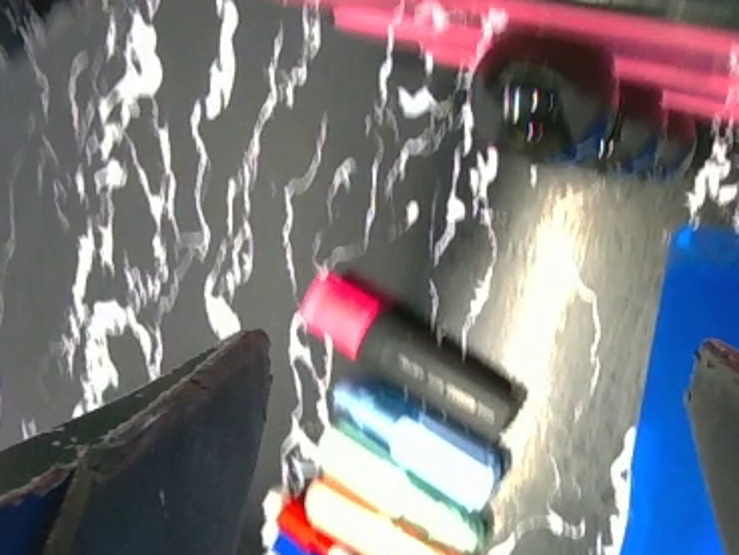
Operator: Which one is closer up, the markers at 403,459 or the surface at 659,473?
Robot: The surface at 659,473, it seems.
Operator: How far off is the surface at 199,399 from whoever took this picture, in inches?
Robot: Roughly 4.7 in.
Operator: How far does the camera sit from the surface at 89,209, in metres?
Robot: It's 0.452 m away.
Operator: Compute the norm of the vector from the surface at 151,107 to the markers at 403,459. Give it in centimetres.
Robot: Roughly 22.2 cm.
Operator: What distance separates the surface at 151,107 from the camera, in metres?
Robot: Depth: 0.421 m.
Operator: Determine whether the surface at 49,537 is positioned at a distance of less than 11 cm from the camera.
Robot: Yes
